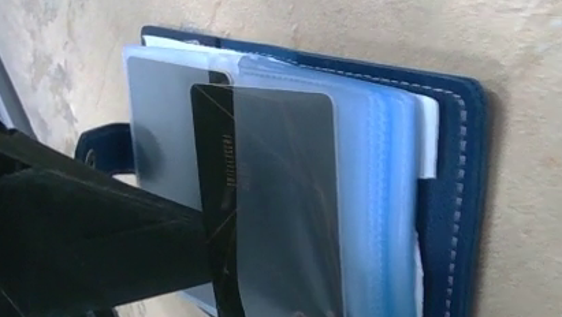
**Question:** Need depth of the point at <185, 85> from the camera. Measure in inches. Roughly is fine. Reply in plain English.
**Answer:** In camera coordinates, the point at <185, 85> has a depth of 8 in.

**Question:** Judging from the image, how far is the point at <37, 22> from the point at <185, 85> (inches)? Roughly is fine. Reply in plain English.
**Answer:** The Euclidean distance from the point at <37, 22> to the point at <185, 85> measures 8 in.

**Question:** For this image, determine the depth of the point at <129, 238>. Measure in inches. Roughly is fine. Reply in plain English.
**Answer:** The distance between the lens and the point at <129, 238> is 7 in.

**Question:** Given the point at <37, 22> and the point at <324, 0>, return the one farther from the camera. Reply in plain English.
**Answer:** Checking the point at <37, 22> against the point at <324, 0>, the farther from the camera turns out to be the point at <37, 22>.

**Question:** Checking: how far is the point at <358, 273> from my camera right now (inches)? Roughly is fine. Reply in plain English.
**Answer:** The point at <358, 273> is at a depth of 5 in.

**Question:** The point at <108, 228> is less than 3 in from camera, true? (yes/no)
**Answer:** no

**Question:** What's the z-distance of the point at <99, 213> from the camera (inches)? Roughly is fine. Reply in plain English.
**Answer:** From where the picture was taken, the point at <99, 213> is about 7 in away.

